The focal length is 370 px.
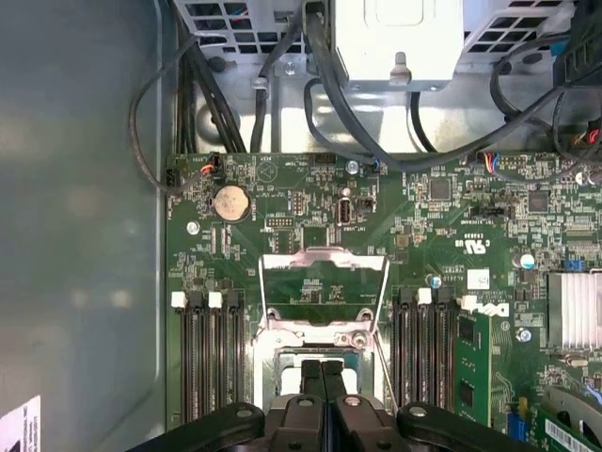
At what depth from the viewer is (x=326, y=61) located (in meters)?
0.15

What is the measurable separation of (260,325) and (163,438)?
128 millimetres

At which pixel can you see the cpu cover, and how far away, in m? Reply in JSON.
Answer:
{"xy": [324, 283], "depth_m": 0.220}

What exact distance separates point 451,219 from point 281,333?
11.9 centimetres

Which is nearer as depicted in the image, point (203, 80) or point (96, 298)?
point (96, 298)

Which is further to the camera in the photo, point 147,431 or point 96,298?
point 147,431

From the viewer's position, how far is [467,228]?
219 mm

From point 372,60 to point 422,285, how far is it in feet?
0.44

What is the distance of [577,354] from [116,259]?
0.842ft

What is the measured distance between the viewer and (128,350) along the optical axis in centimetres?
18.1

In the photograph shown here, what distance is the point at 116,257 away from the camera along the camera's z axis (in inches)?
6.58

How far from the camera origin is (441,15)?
139mm

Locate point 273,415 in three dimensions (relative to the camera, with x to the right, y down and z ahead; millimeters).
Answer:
(-7, 54, 108)

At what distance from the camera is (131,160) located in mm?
182

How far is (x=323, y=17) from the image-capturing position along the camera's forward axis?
0.16 meters

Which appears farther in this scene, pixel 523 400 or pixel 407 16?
pixel 523 400

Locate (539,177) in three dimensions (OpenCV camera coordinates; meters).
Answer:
(0.143, -0.031, 0.219)

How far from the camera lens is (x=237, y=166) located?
22.2 cm
